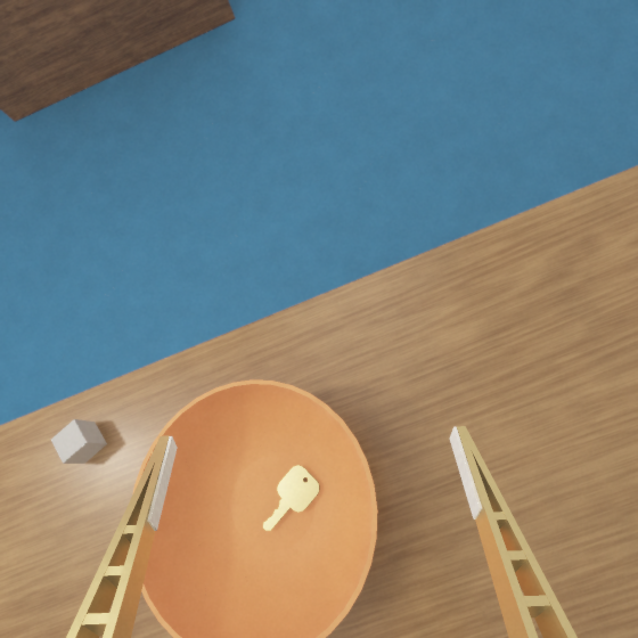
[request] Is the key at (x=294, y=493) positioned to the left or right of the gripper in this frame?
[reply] left
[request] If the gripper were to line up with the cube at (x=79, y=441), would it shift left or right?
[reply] left
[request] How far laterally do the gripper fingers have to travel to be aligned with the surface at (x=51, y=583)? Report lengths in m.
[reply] 0.216 meters to the left
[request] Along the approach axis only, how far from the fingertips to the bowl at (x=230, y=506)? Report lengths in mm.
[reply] 77 millimeters
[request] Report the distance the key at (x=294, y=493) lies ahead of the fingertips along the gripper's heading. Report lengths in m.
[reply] 0.077 meters
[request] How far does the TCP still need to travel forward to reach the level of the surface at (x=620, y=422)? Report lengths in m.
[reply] 0.094 meters
